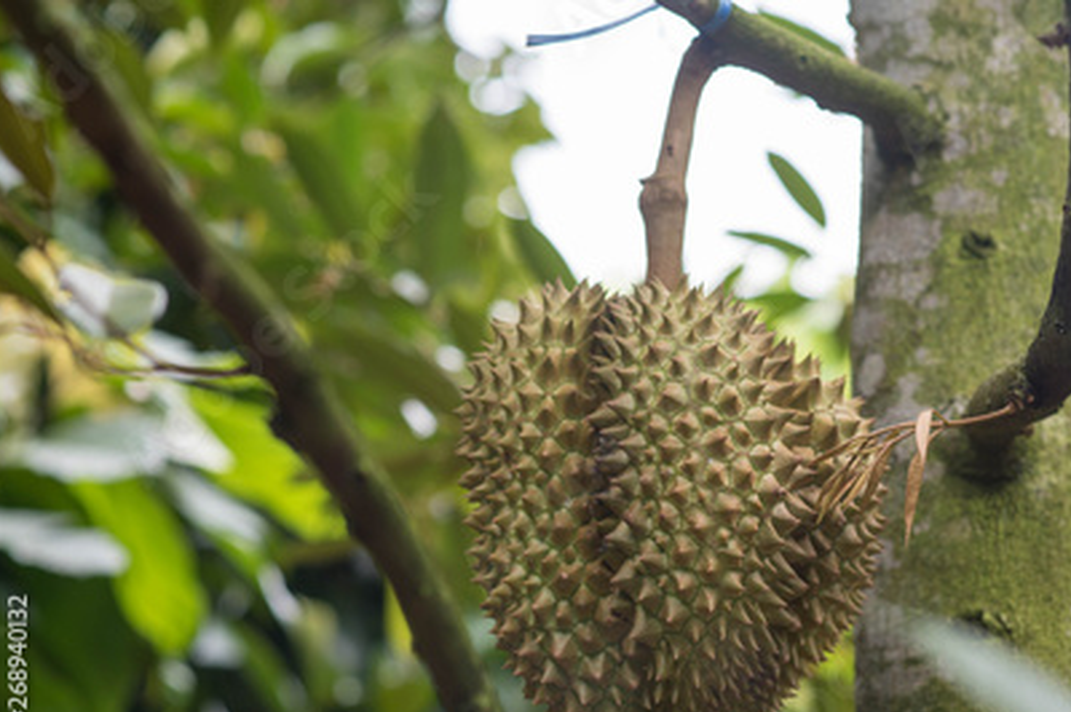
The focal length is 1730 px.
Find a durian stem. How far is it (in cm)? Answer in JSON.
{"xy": [676, 169], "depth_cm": 77.3}
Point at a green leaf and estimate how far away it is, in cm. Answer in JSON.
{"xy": [116, 448], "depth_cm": 116.6}
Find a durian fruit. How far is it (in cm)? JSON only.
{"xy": [662, 515], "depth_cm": 74.3}
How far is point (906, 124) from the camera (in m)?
0.837
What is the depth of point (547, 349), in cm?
79.0
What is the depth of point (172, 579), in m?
1.153
